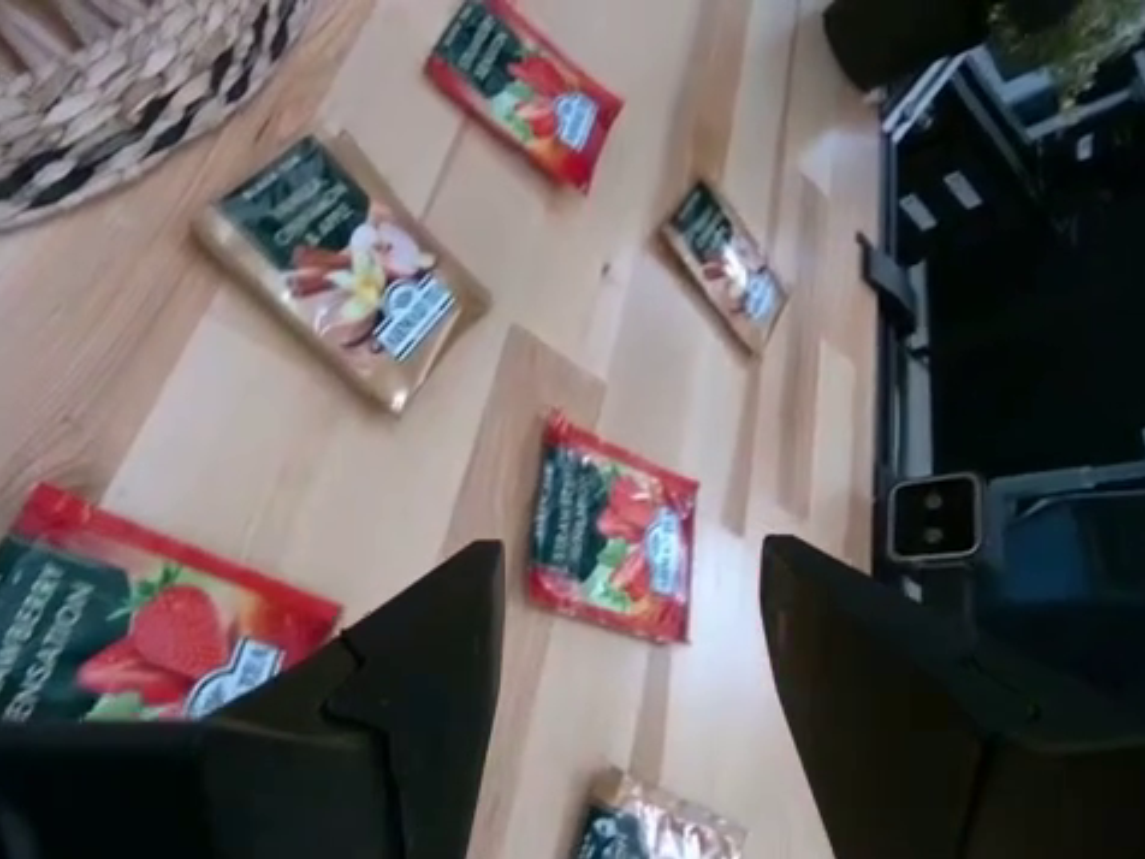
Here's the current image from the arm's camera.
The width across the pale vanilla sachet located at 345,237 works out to 0.073 m.
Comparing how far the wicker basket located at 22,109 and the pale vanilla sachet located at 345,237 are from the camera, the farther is the pale vanilla sachet.
